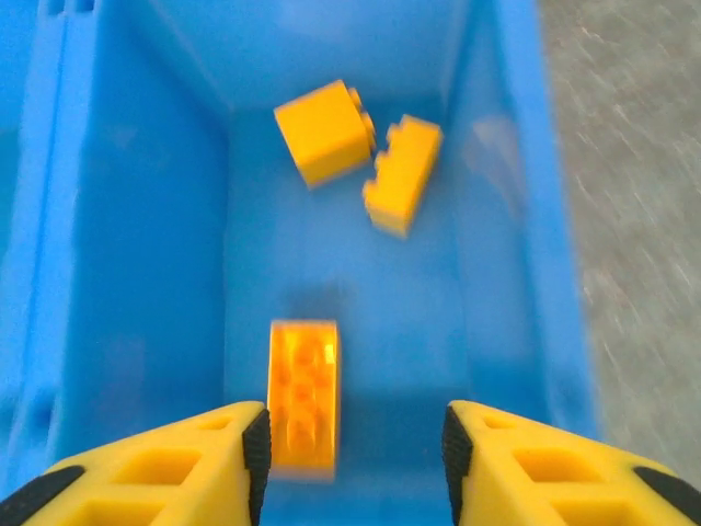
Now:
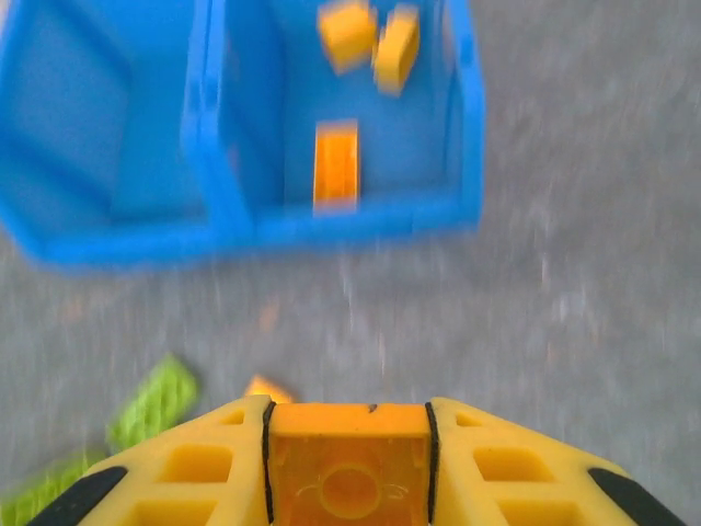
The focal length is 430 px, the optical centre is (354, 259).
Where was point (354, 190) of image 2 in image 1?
[332, 437]
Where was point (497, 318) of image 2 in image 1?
out of view
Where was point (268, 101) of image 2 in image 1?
[195, 272]
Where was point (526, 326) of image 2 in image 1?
out of view
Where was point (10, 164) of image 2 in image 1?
out of view
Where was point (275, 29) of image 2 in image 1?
[211, 121]
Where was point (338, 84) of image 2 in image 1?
[312, 209]
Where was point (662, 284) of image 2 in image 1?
out of view
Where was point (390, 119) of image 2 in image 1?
[389, 283]
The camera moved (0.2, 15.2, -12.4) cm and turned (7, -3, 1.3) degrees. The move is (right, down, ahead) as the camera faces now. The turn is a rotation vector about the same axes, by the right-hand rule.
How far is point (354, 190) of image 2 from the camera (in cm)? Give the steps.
Match in image 1: (332, 437)
Lens distortion: small
With the camera's turn undone = (332, 437) rotated by (-7, 3, -1.3) degrees = (359, 502)
Disparity in y = 502 - 190 = 312 px
Pixels from centre = 502 - 259 = 243 px
Depth = (focal length * move down - pixels from centre * move ahead) / disparity = (430 * 15.2 - 243 * (-12.4)) / 312 = (6536 - (-3013.2)) / 312 = 9549.2 / 312 = 30.6 cm
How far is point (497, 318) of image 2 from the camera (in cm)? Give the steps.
Match in image 1: out of view, so can't triangulate
Estimated depth: about 28.5 cm
